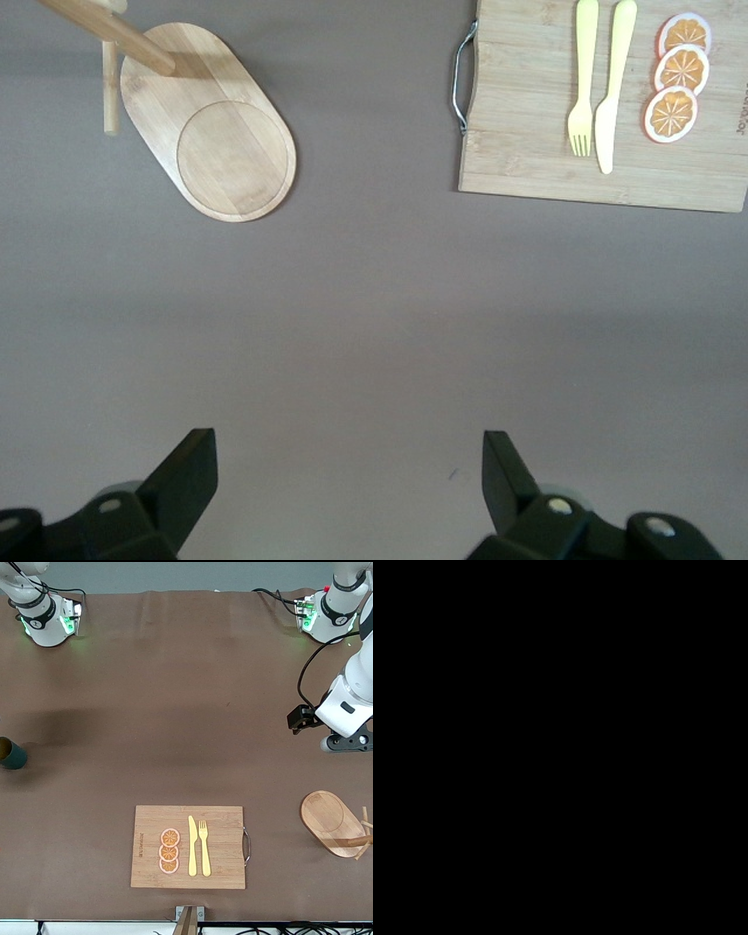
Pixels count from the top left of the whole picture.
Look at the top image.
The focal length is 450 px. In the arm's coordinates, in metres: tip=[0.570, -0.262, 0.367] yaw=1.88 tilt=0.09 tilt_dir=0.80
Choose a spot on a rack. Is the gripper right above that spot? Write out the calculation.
Rack: at (217, 146)
Where the gripper would land: (356, 286)
Offset right in the picture ≈ -0.144 m
Offset up in the picture ≈ 0.159 m
Picture right, in the arm's axes = (cos(yaw), sin(yaw)) = (cos(1.88), sin(1.88)) = (-0.304, 0.953)
Picture up, in the arm's axes = (-sin(yaw), cos(yaw)) = (-0.953, -0.304)
Move = offset right × picture right + offset up × picture up = -0.144 × (-0.304, 0.953) + 0.159 × (-0.953, -0.304) = (-0.108, -0.186) m
Target = tip + move = (0.570, -0.262) + (-0.108, -0.186) = (0.462, -0.448) m
Length of the move = √((-0.108)² + (-0.186)²) = 0.215 m
Lined up (within 0.02 m)? 0.215 ≥ 0.02, so no
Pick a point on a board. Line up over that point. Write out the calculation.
Board: at (536, 128)
Where the gripper would land: (356, 286)
Offset right in the picture ≈ 0.202 m
Offset up in the picture ≈ 0.171 m
Picture right, in the arm's axes = (cos(yaw), sin(yaw)) = (cos(1.88), sin(1.88)) = (-0.304, 0.953)
Picture up, in the arm's axes = (-sin(yaw), cos(yaw)) = (-0.953, -0.304)
Move = offset right × picture right + offset up × picture up = 0.202 × (-0.304, 0.953) + 0.171 × (-0.953, -0.304) = (-0.224, 0.141) m
Target = tip + move = (0.570, -0.262) + (-0.224, 0.141) = (0.346, -0.121) m
Length of the move = √((-0.224)² + 0.141²) = 0.265 m
Already lined up (within 0.02 m)? 0.265 ≥ 0.02, so no
